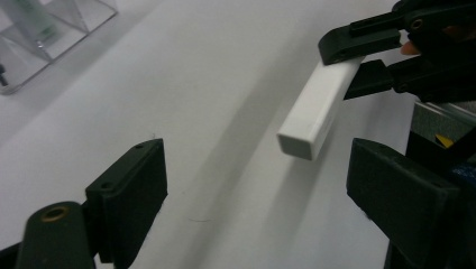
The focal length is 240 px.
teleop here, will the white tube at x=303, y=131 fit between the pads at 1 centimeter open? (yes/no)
No.
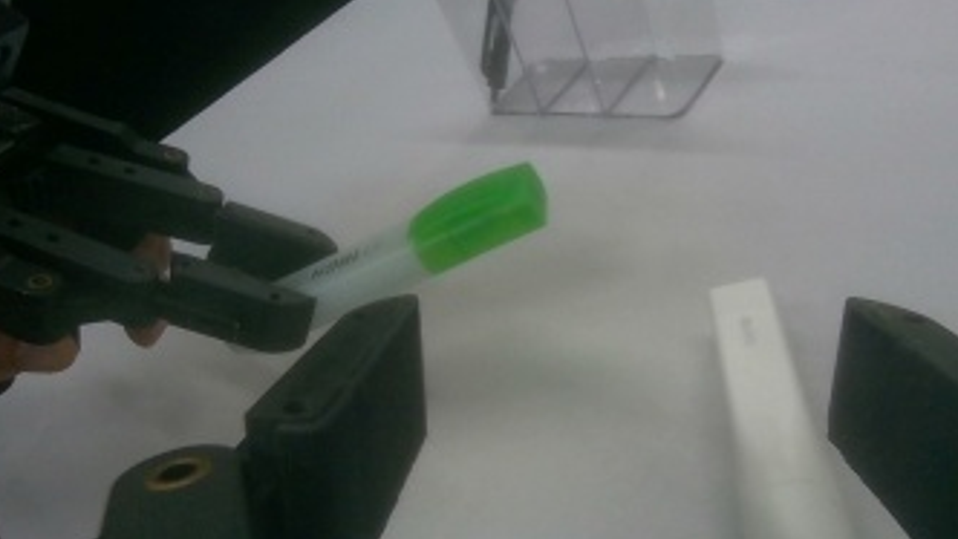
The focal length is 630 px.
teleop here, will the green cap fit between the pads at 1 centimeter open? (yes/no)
No.
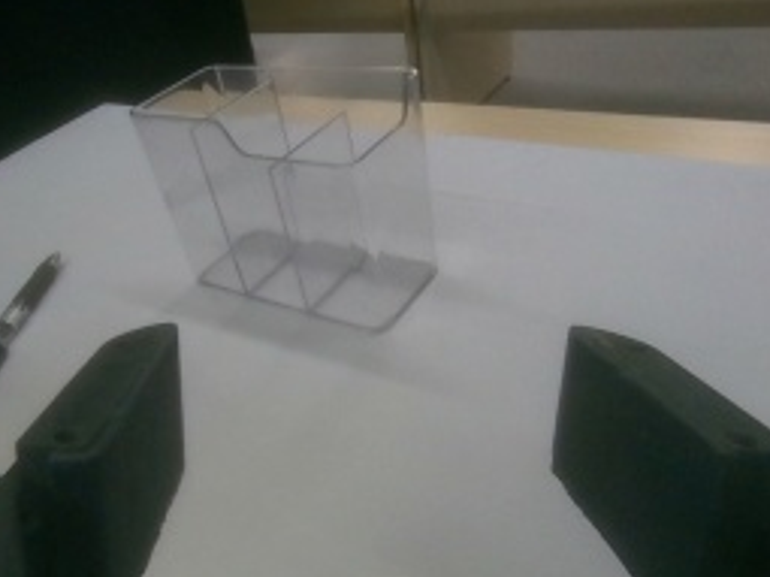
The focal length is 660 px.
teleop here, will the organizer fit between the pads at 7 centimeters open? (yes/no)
No.
